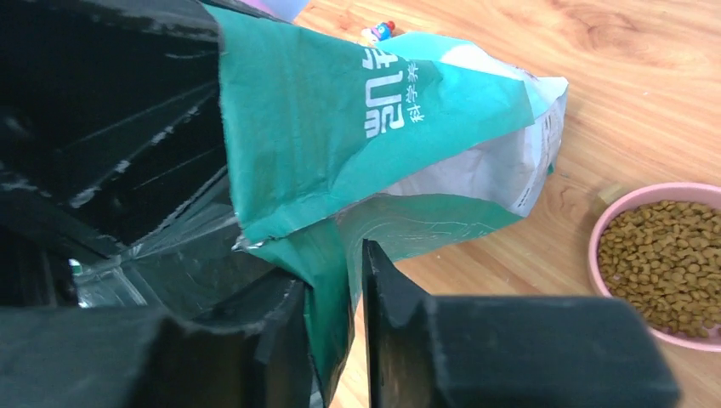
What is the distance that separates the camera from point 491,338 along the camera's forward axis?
1.26 inches

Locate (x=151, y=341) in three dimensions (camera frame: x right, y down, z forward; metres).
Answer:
(-0.021, 0.014, 0.037)

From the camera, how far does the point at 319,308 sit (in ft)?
0.35

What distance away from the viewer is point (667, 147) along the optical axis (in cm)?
34.5

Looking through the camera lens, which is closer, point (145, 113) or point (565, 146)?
point (145, 113)

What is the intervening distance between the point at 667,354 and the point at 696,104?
235 mm

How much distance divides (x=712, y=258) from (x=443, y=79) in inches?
10.97

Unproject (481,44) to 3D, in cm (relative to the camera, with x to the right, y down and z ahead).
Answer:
(15.9, -20.1, 46.3)

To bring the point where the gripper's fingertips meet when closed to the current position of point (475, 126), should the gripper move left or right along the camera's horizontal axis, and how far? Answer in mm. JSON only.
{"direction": "right", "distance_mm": 51}

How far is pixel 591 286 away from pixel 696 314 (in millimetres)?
72

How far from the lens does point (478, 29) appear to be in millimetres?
472

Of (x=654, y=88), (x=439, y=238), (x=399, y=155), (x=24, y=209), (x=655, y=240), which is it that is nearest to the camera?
(x=24, y=209)

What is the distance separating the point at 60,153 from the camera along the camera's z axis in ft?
0.25

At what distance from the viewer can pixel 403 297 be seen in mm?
85

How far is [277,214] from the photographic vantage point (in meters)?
0.10

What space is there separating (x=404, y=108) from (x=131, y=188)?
8.9 centimetres

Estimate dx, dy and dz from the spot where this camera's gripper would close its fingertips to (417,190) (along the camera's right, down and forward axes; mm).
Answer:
(33, -23, 14)

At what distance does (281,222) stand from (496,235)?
329 millimetres

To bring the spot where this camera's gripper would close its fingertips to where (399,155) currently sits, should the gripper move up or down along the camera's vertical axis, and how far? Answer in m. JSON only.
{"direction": "up", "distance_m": 0.033}

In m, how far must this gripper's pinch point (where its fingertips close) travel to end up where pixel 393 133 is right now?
0.05

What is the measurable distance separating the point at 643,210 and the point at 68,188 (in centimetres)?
37.8

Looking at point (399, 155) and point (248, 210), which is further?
point (399, 155)

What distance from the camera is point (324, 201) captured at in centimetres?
10.6

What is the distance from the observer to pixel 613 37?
1.312 feet

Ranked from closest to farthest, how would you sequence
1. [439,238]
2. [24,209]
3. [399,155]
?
[24,209], [399,155], [439,238]

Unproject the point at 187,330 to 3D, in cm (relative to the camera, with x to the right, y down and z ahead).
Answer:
(-1.9, 1.4, 4.1)
